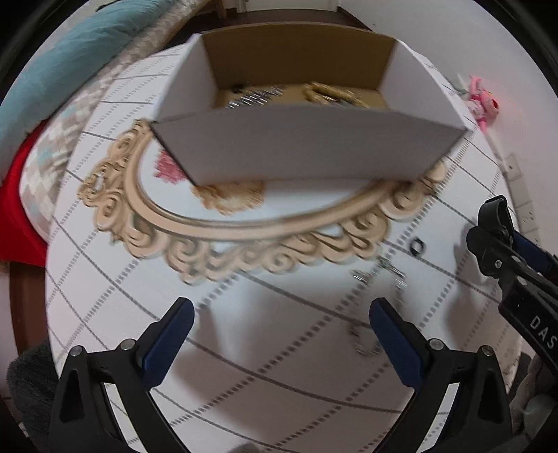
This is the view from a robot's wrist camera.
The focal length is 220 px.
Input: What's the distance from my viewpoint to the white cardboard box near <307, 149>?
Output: Around 0.110 meters.
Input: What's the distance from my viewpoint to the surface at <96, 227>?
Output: Around 0.139 meters.
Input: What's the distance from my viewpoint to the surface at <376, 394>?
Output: Around 0.107 meters.
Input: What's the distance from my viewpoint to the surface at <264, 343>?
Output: Around 0.119 meters.
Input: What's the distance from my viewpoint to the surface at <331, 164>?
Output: Around 0.126 meters.
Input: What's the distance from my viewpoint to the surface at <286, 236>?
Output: Around 0.135 meters.
